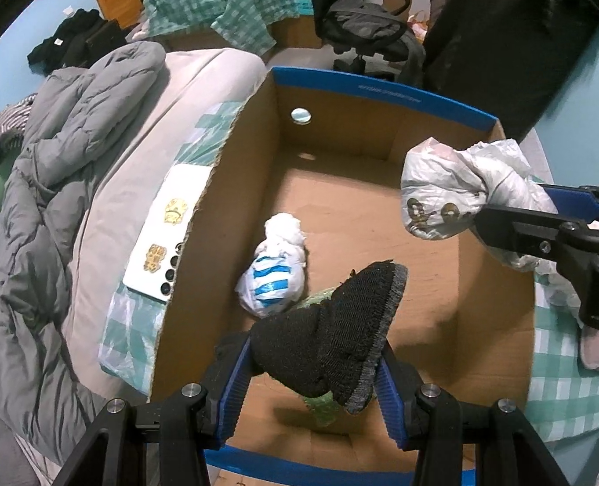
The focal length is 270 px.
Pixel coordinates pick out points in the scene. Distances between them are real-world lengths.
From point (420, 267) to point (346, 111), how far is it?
0.174 m

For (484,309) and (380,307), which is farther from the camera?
(484,309)

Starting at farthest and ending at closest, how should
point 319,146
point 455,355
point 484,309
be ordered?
point 319,146, point 455,355, point 484,309

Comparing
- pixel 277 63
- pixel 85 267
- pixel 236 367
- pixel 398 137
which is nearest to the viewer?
pixel 236 367

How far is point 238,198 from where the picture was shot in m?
0.214

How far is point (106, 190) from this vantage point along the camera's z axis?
0.613 meters

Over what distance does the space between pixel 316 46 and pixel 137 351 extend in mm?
2114

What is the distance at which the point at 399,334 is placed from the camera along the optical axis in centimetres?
22.5

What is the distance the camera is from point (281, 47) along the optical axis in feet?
5.345

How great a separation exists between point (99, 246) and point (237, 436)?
646 millimetres

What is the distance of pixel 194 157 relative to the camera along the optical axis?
1.020ft

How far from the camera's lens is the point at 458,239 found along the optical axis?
259mm

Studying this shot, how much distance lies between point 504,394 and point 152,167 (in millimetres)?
809

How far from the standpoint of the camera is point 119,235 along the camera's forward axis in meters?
0.566

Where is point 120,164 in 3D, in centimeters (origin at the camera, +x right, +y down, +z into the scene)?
(-52.5, -24.3, 64.2)

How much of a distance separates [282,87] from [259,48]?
52.19 inches

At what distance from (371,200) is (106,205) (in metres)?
0.686

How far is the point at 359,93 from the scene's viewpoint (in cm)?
22.1

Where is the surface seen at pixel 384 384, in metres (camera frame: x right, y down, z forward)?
(0.029, 0.048, 0.080)

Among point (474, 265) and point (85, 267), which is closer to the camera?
point (474, 265)

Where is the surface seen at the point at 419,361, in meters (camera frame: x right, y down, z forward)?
(0.110, 0.108, 0.214)

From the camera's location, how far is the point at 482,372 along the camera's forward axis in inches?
6.27

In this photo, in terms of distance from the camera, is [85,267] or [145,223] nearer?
[145,223]
